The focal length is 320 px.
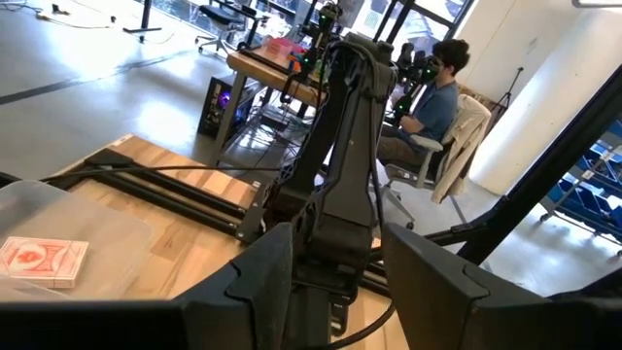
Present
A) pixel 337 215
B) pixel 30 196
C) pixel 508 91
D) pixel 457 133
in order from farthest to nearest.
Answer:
1. pixel 508 91
2. pixel 457 133
3. pixel 30 196
4. pixel 337 215

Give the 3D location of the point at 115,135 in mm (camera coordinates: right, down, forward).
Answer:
(-1357, -291, 2142)

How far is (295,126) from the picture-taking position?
2.789m

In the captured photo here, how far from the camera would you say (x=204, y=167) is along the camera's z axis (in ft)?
2.490

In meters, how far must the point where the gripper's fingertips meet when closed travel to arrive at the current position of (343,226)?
0.200

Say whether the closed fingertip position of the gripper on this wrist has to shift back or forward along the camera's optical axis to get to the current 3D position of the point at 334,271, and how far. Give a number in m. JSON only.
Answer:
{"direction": "forward", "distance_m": 0.212}

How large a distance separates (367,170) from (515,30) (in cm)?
489.4

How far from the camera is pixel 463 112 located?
7.105 ft

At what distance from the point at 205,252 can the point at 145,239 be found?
124mm

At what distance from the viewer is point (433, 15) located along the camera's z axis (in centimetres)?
449.3

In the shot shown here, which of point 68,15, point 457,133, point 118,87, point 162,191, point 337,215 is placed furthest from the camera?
point 68,15

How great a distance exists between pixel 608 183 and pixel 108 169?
16.572 ft

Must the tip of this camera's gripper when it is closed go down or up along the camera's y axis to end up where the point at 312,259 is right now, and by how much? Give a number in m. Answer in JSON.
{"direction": "down", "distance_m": 0.061}

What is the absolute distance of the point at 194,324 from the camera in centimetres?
3.5

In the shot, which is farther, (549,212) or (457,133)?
(549,212)

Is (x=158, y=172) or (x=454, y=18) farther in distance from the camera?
(x=454, y=18)

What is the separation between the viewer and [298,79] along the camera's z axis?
175.7cm

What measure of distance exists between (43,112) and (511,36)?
503.8 centimetres

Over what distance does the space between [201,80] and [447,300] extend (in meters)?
3.873

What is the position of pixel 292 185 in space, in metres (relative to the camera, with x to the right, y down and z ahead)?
(-0.036, 0.012, 0.542)

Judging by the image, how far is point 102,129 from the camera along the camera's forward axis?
2.143 metres

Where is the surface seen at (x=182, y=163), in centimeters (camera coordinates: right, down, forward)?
(-30.7, -3.3, 73.8)

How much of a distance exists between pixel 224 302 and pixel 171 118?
2.873 m

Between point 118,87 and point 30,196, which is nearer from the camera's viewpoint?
point 30,196

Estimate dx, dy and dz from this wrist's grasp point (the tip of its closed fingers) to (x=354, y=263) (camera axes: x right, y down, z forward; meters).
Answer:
(0.031, 0.066, 0.203)

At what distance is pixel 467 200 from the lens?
3.714 meters

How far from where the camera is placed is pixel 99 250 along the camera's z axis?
476mm
